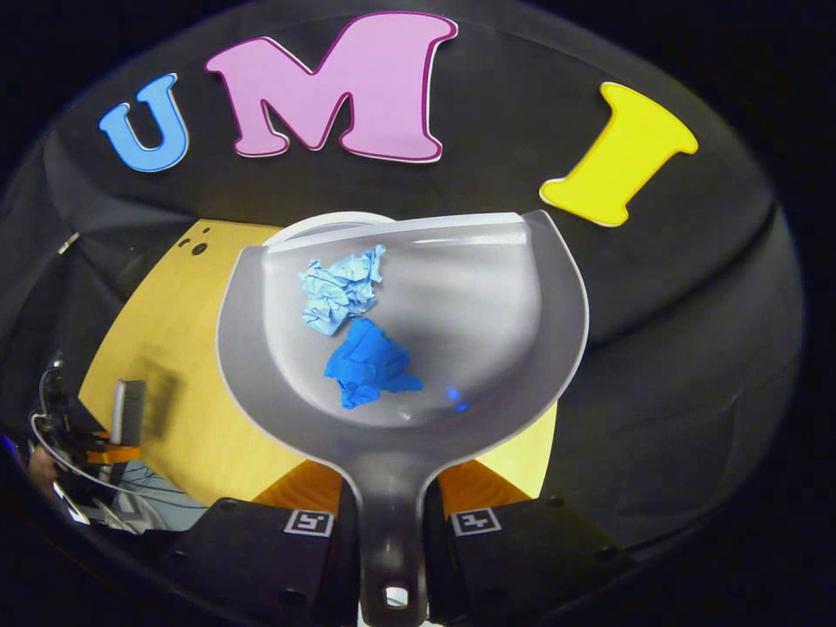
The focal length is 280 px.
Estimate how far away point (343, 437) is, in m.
0.132
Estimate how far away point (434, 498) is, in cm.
8.3
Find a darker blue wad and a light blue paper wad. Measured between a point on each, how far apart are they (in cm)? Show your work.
Darker blue wad: pixel (370, 364), depth ≈ 15.8 cm
Light blue paper wad: pixel (341, 287), depth ≈ 17.0 cm
Difference across the image ≈ 5.5 cm
Depth difference = 17.0 − 15.8 = 1.2 cm
Distance = √(difference across the image² + depth difference²) = √(5.5² + 1.2²) = 5.6 cm
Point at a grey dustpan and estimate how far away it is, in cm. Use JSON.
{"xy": [488, 313], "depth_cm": 15.7}
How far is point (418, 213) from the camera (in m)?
0.292
